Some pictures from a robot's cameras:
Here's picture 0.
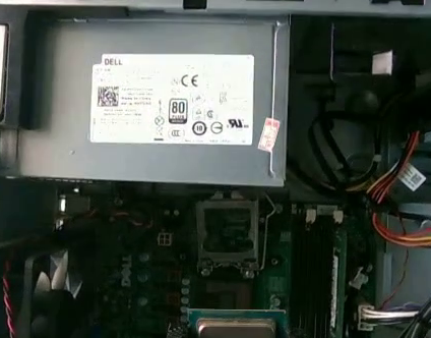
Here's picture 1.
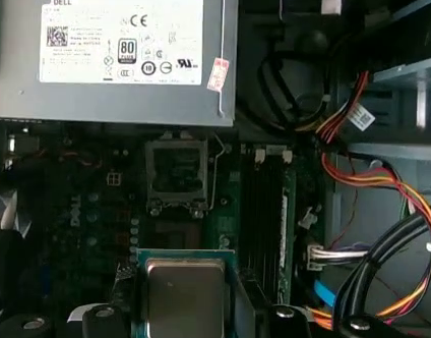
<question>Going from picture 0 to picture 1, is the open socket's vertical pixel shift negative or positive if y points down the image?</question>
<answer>negative</answer>
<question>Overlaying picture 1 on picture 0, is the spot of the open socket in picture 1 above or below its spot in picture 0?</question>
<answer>above</answer>
